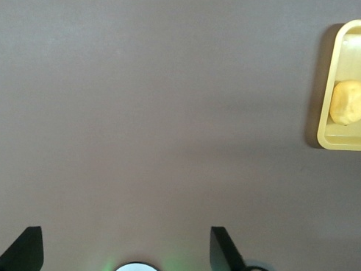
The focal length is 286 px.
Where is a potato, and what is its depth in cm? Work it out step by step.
Pixel: (349, 102)
Edge pixels: (344, 125), (353, 80)
Apparent size = sqrt((353 - 344)^2 + (125 - 80)^2) = 46 px
Actual size ≈ 9.3 cm
Depth = focal length * actual size / apparent size = 286 * 9.3 / 46 = 57.8 cm
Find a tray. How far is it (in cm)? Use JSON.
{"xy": [356, 137], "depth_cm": 62.7}
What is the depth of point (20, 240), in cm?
13.2
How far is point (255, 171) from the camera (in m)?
0.654
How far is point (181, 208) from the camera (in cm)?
68.7
